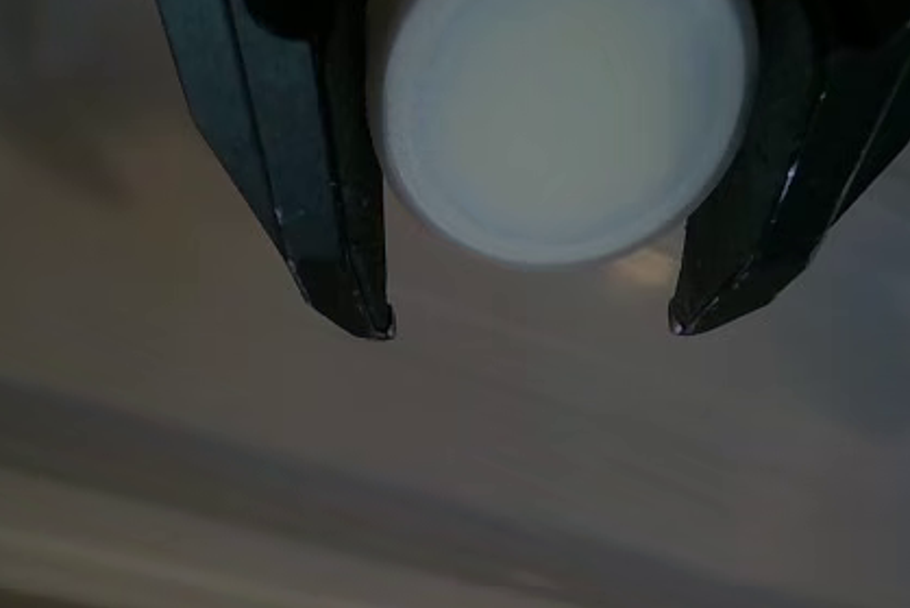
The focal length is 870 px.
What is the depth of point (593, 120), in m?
0.08
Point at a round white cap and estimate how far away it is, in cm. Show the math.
Position in the image: (564, 96)
Edges: (371, 78), (756, 78)
Apparent size = 756 - 371 = 385 px
Real size ≈ 3.3 cm
Distance from the camera = focal length · real size / apparent size = 870 · 3.3 / 385 = 7.5 cm
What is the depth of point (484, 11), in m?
0.07
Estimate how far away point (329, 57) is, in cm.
6.8
